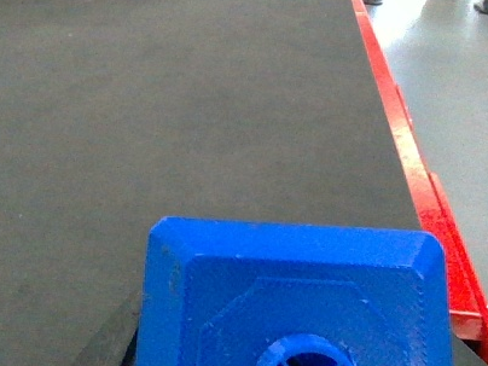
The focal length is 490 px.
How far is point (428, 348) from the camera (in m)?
0.067
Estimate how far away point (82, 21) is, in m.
1.173
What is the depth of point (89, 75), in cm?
89.3
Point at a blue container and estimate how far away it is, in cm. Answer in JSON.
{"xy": [297, 338], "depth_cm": 6.5}
